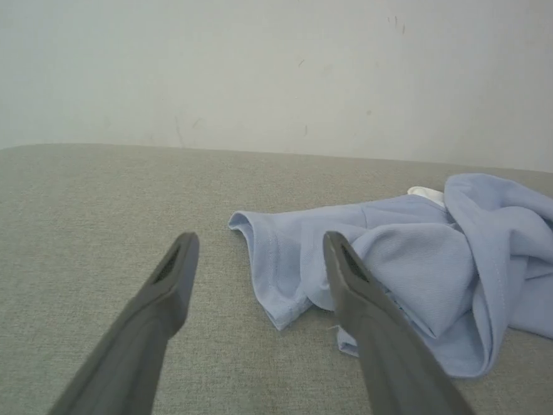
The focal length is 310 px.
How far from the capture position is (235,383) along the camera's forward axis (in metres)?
0.19

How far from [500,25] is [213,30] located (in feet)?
1.74

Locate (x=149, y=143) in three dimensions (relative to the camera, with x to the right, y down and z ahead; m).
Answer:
(-0.270, -0.136, 0.651)

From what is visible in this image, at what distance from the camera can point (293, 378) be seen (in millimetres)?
195

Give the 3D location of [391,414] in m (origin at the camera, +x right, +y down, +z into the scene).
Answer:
(0.023, 0.041, 0.058)

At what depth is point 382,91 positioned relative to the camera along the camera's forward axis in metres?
0.62

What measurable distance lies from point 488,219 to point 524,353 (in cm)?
10.6

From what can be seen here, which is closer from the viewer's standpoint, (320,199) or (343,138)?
(320,199)

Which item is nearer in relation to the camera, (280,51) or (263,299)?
(263,299)

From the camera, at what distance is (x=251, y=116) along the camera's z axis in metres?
0.63

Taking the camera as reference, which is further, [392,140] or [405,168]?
[392,140]

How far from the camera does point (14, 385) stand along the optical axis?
0.568ft

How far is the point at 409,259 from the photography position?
0.22m

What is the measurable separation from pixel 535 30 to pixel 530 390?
676mm

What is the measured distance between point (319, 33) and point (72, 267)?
1.772 feet

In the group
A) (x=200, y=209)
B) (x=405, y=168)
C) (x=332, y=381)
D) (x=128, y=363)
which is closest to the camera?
(x=128, y=363)

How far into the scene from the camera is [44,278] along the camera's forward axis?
0.23 meters

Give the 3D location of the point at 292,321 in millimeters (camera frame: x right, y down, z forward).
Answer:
(12, 85, 224)

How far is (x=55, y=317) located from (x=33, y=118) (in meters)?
0.58

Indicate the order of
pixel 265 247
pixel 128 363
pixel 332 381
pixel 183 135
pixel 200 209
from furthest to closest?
pixel 183 135
pixel 200 209
pixel 265 247
pixel 332 381
pixel 128 363

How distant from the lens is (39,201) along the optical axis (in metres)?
0.32

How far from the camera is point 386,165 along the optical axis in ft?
1.62

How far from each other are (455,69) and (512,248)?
1.680ft
